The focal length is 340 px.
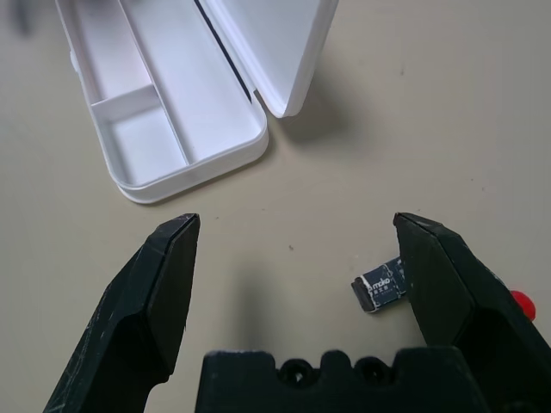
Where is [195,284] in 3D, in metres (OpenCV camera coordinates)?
(-0.036, 0.038, 0.163)

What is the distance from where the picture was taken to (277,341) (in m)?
0.152

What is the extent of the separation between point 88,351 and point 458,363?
0.069 m

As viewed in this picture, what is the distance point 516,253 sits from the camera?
0.163 m

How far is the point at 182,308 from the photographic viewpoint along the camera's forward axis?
0.100 metres

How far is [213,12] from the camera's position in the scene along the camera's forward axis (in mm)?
219

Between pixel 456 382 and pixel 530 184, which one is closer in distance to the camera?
pixel 456 382

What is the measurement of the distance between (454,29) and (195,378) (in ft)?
0.840

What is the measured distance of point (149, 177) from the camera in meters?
0.184

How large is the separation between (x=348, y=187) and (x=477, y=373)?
0.113m

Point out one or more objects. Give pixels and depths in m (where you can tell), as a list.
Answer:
- marker [521,301]
- tiny dark grey block [384,292]: 0.146 m

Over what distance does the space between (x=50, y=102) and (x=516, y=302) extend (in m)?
0.251

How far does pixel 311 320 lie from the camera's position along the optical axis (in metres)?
0.155

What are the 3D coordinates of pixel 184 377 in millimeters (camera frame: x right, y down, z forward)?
(-37, 74, 147)

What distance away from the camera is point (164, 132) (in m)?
0.195

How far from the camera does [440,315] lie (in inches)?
3.53

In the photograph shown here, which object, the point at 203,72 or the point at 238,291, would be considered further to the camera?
the point at 203,72

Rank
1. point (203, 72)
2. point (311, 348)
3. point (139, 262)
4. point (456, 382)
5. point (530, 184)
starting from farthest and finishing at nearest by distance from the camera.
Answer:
point (203, 72), point (530, 184), point (311, 348), point (139, 262), point (456, 382)
